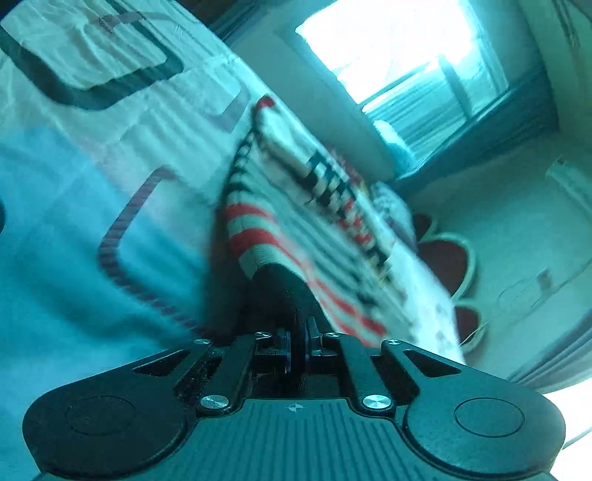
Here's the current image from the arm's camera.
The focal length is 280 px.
How far from the camera would you say the spot at (116, 243) is?
0.13m

So is the bedsheet at (74, 222) further from the camera than 0.05m, would you say? Write 1 for yes and 0 for no. If it isn't there, say "null".
1

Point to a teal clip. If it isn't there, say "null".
null

